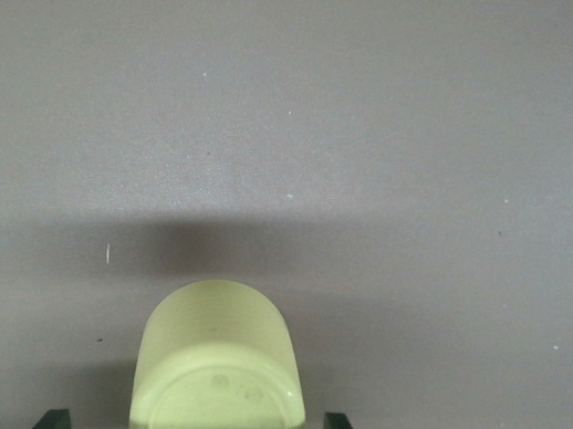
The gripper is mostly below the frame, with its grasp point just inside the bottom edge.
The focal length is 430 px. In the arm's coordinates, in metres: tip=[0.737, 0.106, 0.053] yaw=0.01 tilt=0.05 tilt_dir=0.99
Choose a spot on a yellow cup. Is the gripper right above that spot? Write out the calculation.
Yellow cup: pixel (218, 414)
Going straight down, the gripper lands at: (201, 422)
Gap right in the picture ≈ 0.006 m
Gap up in the picture ≈ 0.017 m
Picture right, in the arm's axes = (cos(yaw), sin(yaw)) = (cos(0.01), sin(0.01)) = (1.000, 0.010)
Picture up, in the arm's axes = (-sin(yaw), cos(yaw)) = (-0.010, 1.000)
Move = gap right * picture right + gap up * picture up = 0.006 * (1.000, 0.010) + 0.017 * (-0.010, 1.000) = (0.006, 0.017) m
New position = tip + move = (0.737, 0.106) + (0.006, 0.017) = (0.743, 0.123) m
Distance to move = sqrt(0.006^2 + 0.017^2) = 0.018 m
Lined up (within 0.02 m)? 0.018 < 0.02, so yes
